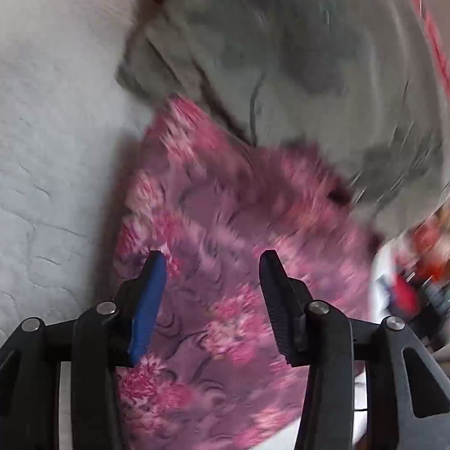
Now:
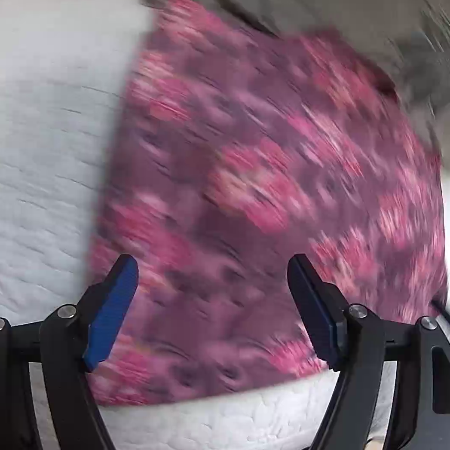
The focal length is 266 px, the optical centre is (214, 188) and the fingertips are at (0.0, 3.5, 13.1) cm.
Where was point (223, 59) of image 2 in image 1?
[210, 190]
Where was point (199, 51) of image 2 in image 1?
[189, 177]
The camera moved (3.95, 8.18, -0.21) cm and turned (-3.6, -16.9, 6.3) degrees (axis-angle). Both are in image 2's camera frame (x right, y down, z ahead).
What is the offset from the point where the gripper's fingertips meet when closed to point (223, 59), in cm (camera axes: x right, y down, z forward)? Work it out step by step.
Match in image 1: (210, 190)
Lens distortion: too large to triangulate
Depth by eye ≈ 17.4 cm
Right of the camera ≈ 0.6 cm
Down from the camera ≈ -9.2 cm
Offset = (right, down, depth) - fingertips = (0.6, -9.2, 17.4) - (0.0, 3.5, 13.1) = (0.6, -12.7, 4.3) cm
Between the fingers? no
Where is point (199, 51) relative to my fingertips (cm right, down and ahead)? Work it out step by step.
Match in image 1: (189, 177)
Lens distortion: too large to triangulate
Depth by eye ≈ 17.0 cm
Right of the camera ≈ -1.1 cm
Down from the camera ≈ -9.7 cm
Offset = (right, down, depth) - fingertips = (-1.1, -9.7, 17.0) - (0.0, 3.5, 13.1) = (-1.1, -13.2, 3.9) cm
Between the fingers? no
